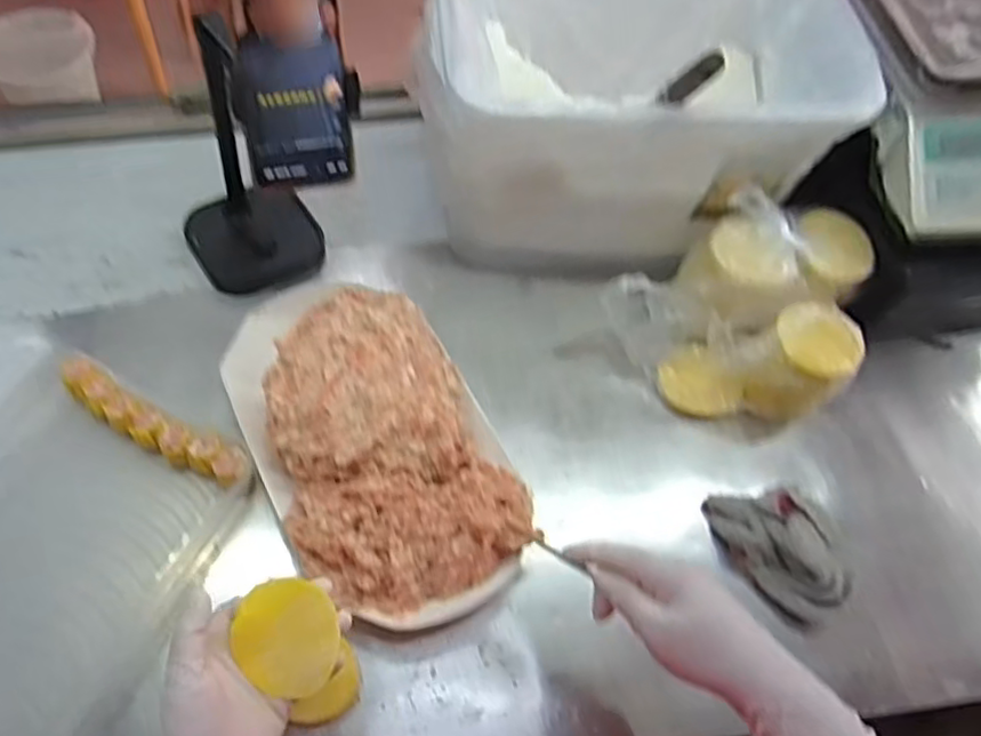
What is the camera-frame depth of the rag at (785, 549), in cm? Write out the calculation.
Edges: (713, 494), (831, 611)
Real size across the line of sight ≈ 13.6 cm
Apparent size = √((831 - 713)² + (611 - 494)²) = 166 px
Focal length ≈ 720 px
Depth = focal length × real size / apparent size = 720 × 13.6 / 166 = 59.0 cm
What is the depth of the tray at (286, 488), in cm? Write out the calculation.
Edges: (292, 289), (457, 621)
Real size across the line of sight ≈ 30.8 cm
Apparent size = √((457 - 292)² + (621 - 289)²) = 371 px
Depth = focal length × real size / apparent size = 720 × 30.8 / 371 = 59.8 cm
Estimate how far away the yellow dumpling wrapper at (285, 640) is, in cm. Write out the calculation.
Edges: (285, 578), (285, 704)
Real size across the line of sight ≈ 8.0 cm
Apparent size = 704 - 578 = 126 px
Depth = focal length × real size / apparent size = 720 × 8.0 / 126 = 45.7 cm
